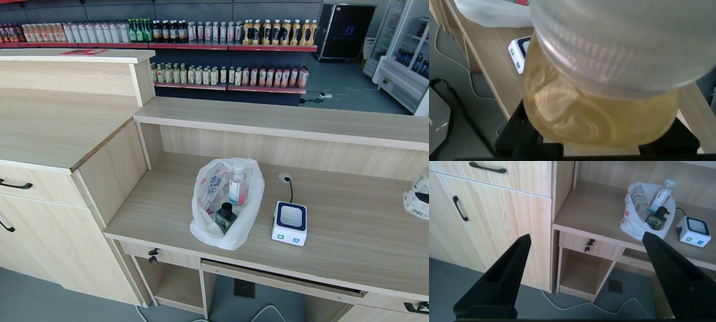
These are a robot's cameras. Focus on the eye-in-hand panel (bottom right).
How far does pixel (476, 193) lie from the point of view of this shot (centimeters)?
51.7 centimeters
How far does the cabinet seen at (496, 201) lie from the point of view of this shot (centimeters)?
52.4 centimeters
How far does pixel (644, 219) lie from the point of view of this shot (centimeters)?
56.1 centimeters
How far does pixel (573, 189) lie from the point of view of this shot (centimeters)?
71.5 centimeters
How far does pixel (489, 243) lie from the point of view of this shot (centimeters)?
69.9 centimeters
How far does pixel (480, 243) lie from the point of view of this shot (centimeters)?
71.2 centimeters
